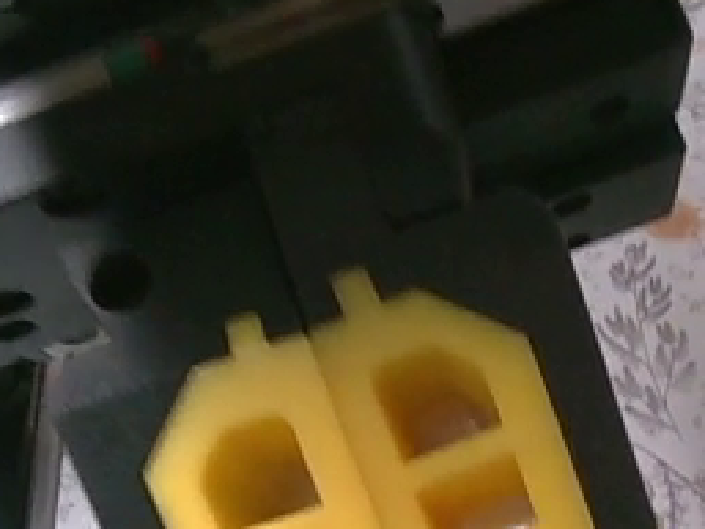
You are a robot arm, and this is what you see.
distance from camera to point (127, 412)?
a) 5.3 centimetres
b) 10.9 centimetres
b)

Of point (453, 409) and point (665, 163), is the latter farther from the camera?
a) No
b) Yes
b)

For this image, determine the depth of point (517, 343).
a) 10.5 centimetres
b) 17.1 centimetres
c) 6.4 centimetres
a)

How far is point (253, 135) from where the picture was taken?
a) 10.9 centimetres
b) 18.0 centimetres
a)

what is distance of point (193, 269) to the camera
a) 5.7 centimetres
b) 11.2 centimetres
b)

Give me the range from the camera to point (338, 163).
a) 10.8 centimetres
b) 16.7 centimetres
a)

